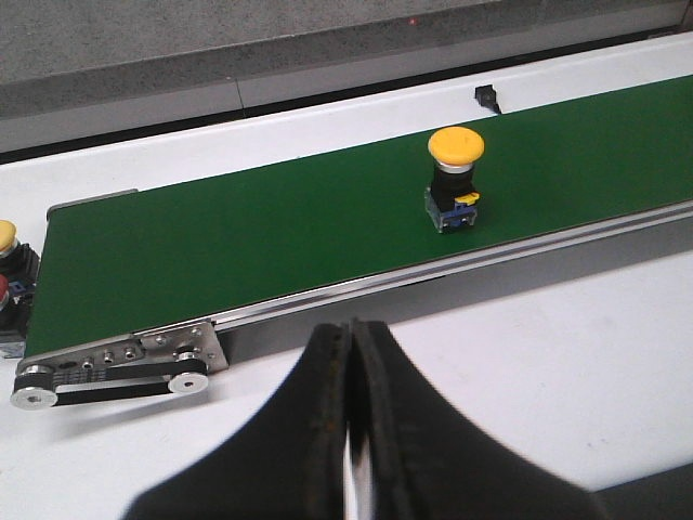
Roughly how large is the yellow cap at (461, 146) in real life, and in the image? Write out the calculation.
Physical size ≈ 3.8 cm
Endpoints: (428, 146), (483, 146)
Size in pixels = 483 − 428 = 55 px
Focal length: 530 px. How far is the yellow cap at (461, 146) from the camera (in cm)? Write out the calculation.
Depth = focal length × physical size ÷ size in pixels = 530 × 3.8 ÷ 55 = 36.6 cm
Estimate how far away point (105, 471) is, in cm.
37.6
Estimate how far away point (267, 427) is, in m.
0.075
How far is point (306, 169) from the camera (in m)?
0.471
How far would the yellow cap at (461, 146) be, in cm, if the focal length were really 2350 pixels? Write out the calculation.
Depth = focal length × physical size ÷ size in pixels = 2350 × 3.8 ÷ 55 = 162.4 cm
